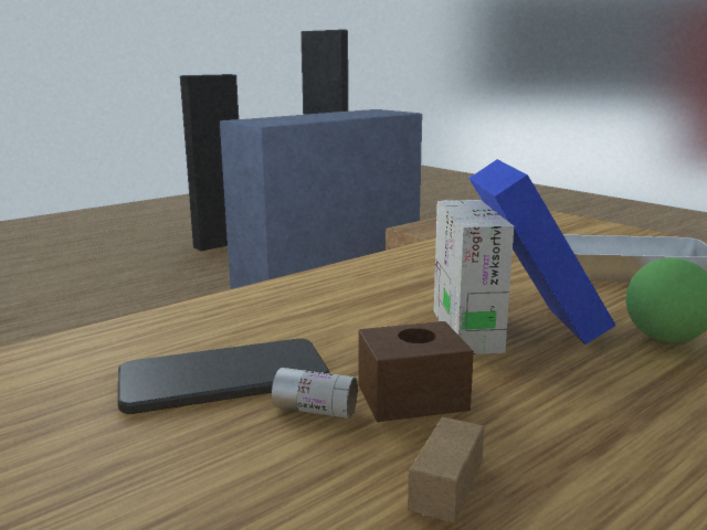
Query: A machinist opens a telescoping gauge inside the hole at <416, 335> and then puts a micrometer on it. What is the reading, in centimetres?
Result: roughly 2.5 centimeters
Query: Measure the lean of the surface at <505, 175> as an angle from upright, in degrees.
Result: roughly 56°
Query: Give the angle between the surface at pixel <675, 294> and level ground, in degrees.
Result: roughly 63°
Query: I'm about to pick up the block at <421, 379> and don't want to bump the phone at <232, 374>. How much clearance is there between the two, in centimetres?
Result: roughly 2.1 centimeters
